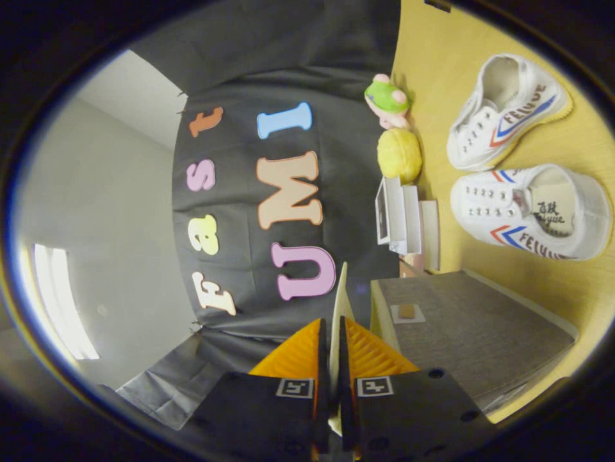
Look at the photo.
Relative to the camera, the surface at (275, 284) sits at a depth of 105.8 cm.
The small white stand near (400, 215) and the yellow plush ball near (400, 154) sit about 17.0 cm from each other.
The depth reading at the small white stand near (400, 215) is 43.4 cm.
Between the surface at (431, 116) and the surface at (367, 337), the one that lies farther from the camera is the surface at (431, 116).
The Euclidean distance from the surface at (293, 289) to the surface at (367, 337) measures 97.1 cm.
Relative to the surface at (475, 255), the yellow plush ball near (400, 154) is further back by 17.6 cm.
